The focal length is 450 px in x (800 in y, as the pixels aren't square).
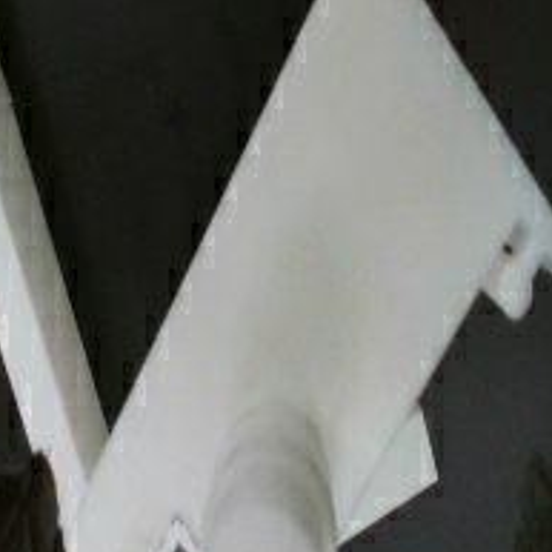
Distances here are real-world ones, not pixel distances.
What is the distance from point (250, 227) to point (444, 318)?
0.040 meters

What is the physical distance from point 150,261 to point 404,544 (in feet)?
0.523

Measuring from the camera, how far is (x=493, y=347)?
9.13 inches

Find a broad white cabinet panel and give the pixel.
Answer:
[341, 264]

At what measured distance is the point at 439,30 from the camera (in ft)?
0.281

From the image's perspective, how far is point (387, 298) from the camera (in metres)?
0.091

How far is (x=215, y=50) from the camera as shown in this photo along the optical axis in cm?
21.9

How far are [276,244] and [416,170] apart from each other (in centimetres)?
2.8

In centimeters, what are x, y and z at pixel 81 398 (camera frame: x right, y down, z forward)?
(-9.8, 3.5, 22.8)

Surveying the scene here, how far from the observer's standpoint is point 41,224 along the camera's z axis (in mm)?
225

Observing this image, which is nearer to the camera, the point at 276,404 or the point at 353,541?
the point at 276,404

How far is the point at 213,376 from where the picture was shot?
0.094 meters

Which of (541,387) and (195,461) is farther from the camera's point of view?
(541,387)

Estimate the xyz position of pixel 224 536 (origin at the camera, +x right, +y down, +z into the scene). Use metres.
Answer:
(-0.008, 0.023, 0.072)

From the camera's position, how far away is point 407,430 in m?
0.207

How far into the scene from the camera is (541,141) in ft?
0.720

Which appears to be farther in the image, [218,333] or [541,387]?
[541,387]

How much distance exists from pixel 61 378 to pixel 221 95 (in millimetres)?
110
